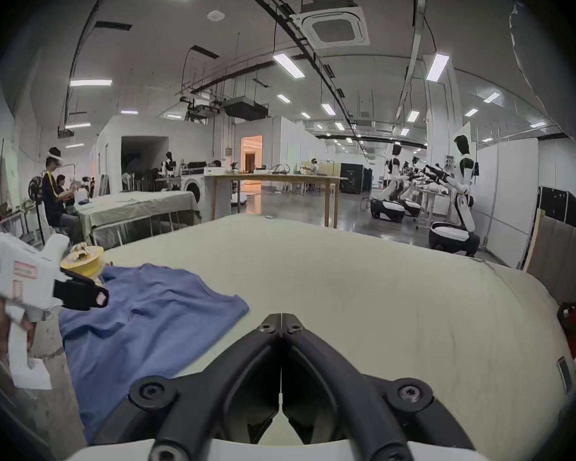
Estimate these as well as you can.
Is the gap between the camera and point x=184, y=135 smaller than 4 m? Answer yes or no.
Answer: no
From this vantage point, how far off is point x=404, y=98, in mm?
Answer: ~5014 mm
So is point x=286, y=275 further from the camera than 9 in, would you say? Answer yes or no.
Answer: yes
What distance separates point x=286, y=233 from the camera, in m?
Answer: ~0.913 m
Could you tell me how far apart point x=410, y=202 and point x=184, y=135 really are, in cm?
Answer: ~782.4 cm
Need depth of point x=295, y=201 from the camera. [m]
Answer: ~5.296 m
